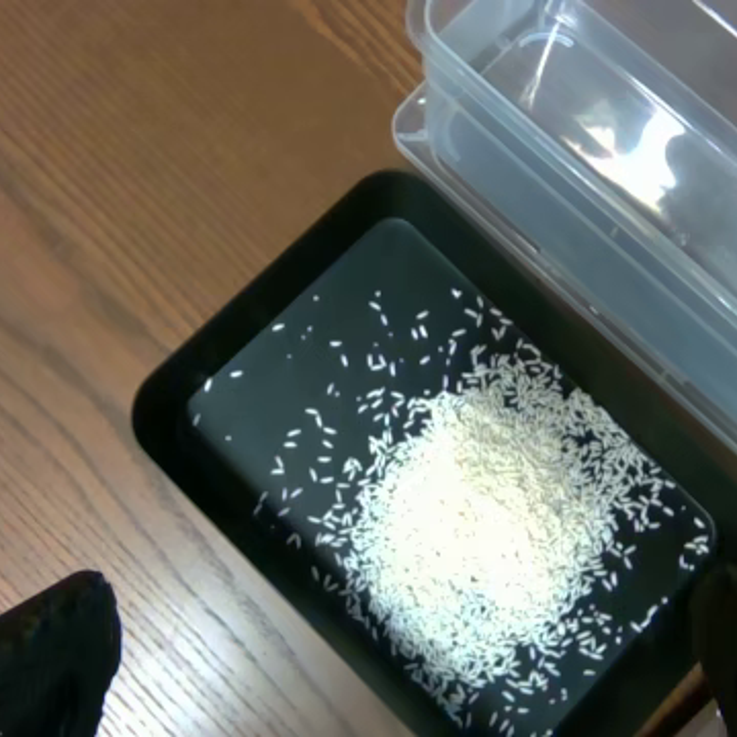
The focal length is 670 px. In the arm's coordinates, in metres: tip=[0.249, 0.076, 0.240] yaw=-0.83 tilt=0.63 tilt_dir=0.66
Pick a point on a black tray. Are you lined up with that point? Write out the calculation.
Black tray: pixel (389, 197)
Spot straight below the gripper: (369, 518)
Gap right in the picture ≈ 0.007 m
Gap up in the picture ≈ 0.169 m
Picture right, in the arm's axes = (cos(yaw), sin(yaw)) = (cos(-0.83), sin(-0.83)) = (0.675, -0.738)
Picture up, in the arm's axes = (-sin(yaw), cos(yaw)) = (0.738, 0.675)
Move = gap right × picture right + gap up × picture up = 0.007 × (0.675, -0.738) + 0.169 × (0.738, 0.675) = (0.129, 0.109) m
Target = tip + move = (0.249, 0.076) + (0.129, 0.109) = (0.378, 0.185) m
Length of the move = √(0.129² + 0.109²) = 0.169 m
Lined up (within 0.02 m)? 0.169 ≥ 0.02, so no
